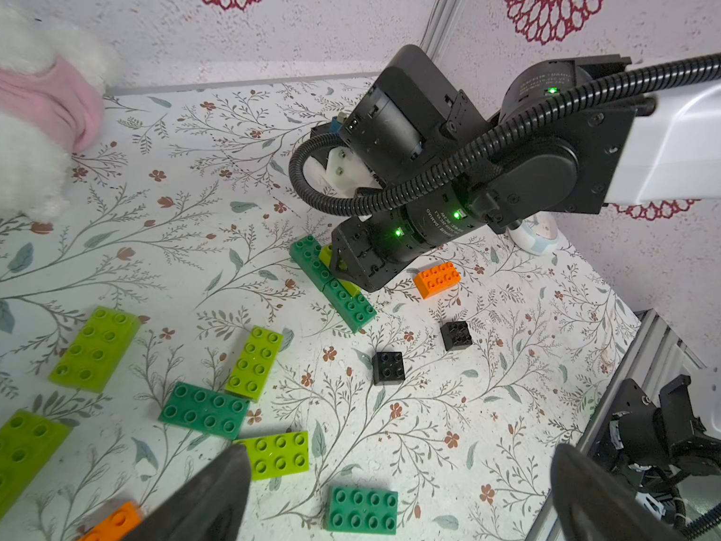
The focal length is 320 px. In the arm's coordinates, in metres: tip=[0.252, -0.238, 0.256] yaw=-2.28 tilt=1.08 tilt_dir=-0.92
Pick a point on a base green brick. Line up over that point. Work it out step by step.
Base green brick: at (89, 362)
Spot straight below the gripper: (306, 486)
Offset right in the picture ≈ -0.194 m
Offset up in the picture ≈ 0.082 m
Picture right, in the arm's axes = (cos(yaw), sin(yaw)) = (cos(-2.28), sin(-2.28)) = (-0.651, -0.759)
Picture up, in the arm's axes = (-sin(yaw), cos(yaw)) = (0.759, -0.651)
Move = offset right · picture right + offset up · picture up = -0.194 · (-0.651, -0.759) + 0.082 · (0.759, -0.651) = (0.189, 0.094) m
Target = tip + move = (0.252, -0.238) + (0.189, 0.094) = (0.441, -0.144) m
Distance to move = √(0.189² + 0.094²) = 0.211 m
Lined up already (within 0.02 m)? 0.211 ≥ 0.02, so no
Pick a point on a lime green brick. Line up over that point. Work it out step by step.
Lime green brick: at (277, 454)
Spot straight below the gripper: (306, 486)
Offset right in the picture ≈ -0.030 m
Offset up in the picture ≈ 0.021 m
Picture right, in the arm's axes = (cos(yaw), sin(yaw)) = (cos(-2.28), sin(-2.28)) = (-0.651, -0.759)
Picture up, in the arm's axes = (-sin(yaw), cos(yaw)) = (0.759, -0.651)
Move = offset right · picture right + offset up · picture up = -0.030 · (-0.651, -0.759) + 0.021 · (0.759, -0.651) = (0.035, 0.009) m
Target = tip + move = (0.252, -0.238) + (0.035, 0.009) = (0.287, -0.229) m
Distance to move = √(0.035² + 0.009²) = 0.036 m
Lined up already (within 0.02 m)? 0.036 ≥ 0.02, so no
